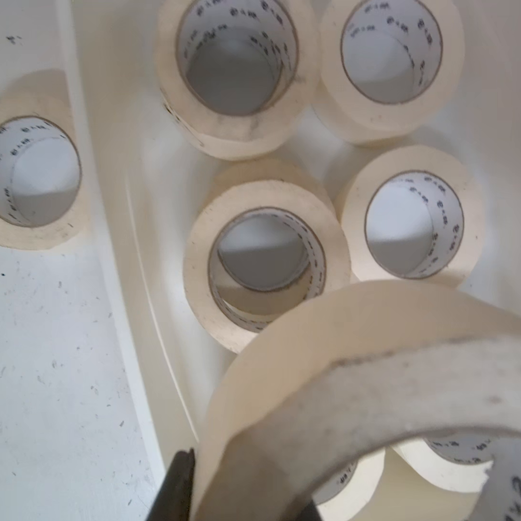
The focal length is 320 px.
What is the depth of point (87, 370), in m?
0.29
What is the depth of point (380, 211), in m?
0.28
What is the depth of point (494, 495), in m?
0.10
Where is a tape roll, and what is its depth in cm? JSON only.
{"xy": [234, 51], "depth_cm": 27.1}
